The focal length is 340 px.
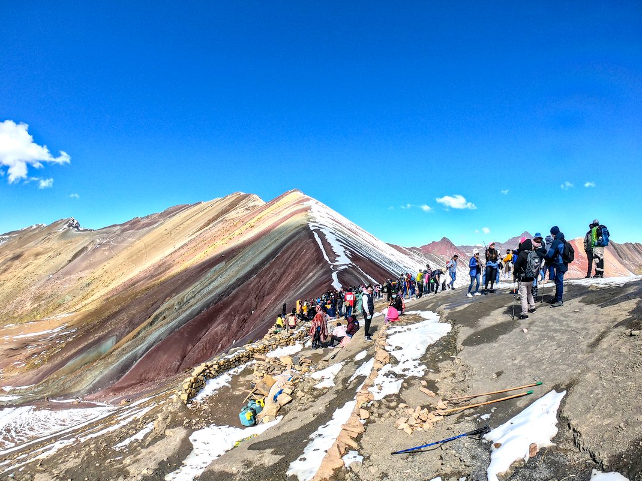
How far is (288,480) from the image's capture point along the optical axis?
640cm

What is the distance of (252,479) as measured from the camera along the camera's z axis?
22.7ft

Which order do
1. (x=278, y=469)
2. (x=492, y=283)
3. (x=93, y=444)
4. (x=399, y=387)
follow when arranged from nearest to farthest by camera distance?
(x=278, y=469) → (x=399, y=387) → (x=93, y=444) → (x=492, y=283)

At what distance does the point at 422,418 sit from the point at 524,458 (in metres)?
2.31

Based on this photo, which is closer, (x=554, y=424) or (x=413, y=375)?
(x=554, y=424)

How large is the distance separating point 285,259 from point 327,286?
10731mm

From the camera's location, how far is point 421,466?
577cm

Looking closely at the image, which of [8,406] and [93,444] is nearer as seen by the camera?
[93,444]

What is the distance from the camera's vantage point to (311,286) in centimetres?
2914

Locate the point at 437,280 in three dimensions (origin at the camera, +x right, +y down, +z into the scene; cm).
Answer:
(740, 258, 2134)

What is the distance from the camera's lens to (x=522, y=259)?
32.2 feet

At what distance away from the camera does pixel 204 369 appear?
13303 mm

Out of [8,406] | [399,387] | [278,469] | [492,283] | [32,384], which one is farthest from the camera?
[32,384]

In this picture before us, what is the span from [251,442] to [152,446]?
384 cm

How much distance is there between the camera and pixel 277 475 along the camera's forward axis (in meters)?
6.72

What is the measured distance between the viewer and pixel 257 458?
7608mm

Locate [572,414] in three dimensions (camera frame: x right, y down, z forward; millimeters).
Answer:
(4055, 2807, 5389)

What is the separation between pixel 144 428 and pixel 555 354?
1260 centimetres

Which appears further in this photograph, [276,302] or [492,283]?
[276,302]

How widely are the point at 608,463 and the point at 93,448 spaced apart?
543 inches

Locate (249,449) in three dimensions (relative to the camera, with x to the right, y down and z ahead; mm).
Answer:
(-1741, 5133, 8186)

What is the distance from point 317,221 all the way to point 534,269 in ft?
133

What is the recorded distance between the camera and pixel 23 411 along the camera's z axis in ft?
85.8
